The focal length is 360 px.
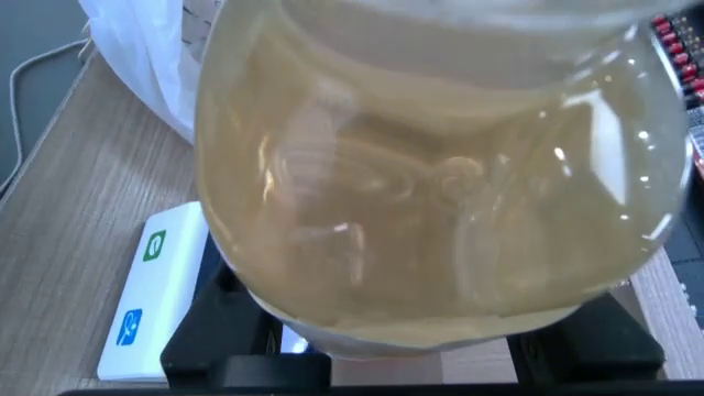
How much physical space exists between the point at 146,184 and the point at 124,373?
11.7cm

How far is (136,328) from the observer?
7.09 inches

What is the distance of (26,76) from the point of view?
2.635 feet

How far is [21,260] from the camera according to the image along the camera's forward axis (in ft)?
0.582

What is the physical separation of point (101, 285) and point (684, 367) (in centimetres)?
35.8

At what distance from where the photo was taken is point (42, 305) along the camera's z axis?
17.9cm

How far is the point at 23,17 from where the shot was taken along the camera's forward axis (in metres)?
0.834

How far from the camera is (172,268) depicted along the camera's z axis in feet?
0.617

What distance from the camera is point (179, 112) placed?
226mm

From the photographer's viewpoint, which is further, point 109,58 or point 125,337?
point 109,58

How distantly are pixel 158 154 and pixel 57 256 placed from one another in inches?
3.51

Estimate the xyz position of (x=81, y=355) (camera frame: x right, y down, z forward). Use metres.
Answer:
(-0.138, 0.082, 0.185)

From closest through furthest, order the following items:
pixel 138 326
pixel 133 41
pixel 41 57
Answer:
1. pixel 138 326
2. pixel 133 41
3. pixel 41 57

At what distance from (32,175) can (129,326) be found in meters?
0.096

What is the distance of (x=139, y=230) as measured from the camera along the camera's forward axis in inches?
8.86

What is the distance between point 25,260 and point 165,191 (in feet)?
0.275

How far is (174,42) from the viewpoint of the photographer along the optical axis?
0.714ft

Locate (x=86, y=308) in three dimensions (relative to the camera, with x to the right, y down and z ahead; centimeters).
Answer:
(-14.1, 6.0, 19.2)

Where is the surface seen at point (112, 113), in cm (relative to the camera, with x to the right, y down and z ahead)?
(-15.4, -5.4, 23.4)

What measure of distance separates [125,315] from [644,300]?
1.097 ft

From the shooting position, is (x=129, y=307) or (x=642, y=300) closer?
(x=129, y=307)

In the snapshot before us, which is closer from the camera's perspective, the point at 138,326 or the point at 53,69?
the point at 138,326

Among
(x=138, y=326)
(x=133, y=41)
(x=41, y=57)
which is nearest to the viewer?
(x=138, y=326)
